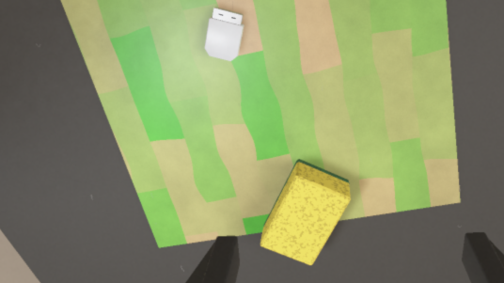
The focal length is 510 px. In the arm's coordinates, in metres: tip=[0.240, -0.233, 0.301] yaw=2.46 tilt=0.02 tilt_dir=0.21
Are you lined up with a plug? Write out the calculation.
Plug: at (224, 34)
Going straight down, the gripper lands at: (335, 39)
Offset right in the image ≈ -0.094 m
Offset up in the image ≈ 0.006 m
Image right, in the arm's axes = (cos(yaw), sin(yaw)) = (cos(2.46), sin(2.46)) = (-0.777, 0.630)
Image up, in the arm's axes = (-sin(yaw), cos(yaw)) = (-0.630, -0.777)
Move = offset right · image right + offset up · image up = -0.094 · (-0.777, 0.630) + 0.006 · (-0.630, -0.777) = (0.069, -0.064) m
Goal = tip + move = (0.240, -0.233) + (0.069, -0.064) = (0.309, -0.297) m
Distance to move = √(0.069² + (-0.064)²) = 0.094 m
Lined up (within 0.02 m)? 0.094 ≥ 0.02, so no
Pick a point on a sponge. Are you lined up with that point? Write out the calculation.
Sponge: at (306, 212)
Going straight down, the gripper lands at: (335, 39)
Offset right in the image ≈ -0.027 m
Offset up in the image ≈ -0.154 m
Image right, in the arm's axes = (cos(yaw), sin(yaw)) = (cos(2.46), sin(2.46)) = (-0.777, 0.630)
Image up, in the arm's axes = (-sin(yaw), cos(yaw)) = (-0.630, -0.777)
Move = offset right · image right + offset up · image up = -0.027 · (-0.777, 0.630) + (-0.154) · (-0.630, -0.777) = (0.118, 0.103) m
Goal = tip + move = (0.240, -0.233) + (0.118, 0.103) = (0.358, -0.130) m
Distance to move = √(0.118² + 0.103²) = 0.157 m
Lined up (within 0.02 m)? 0.157 ≥ 0.02, so no
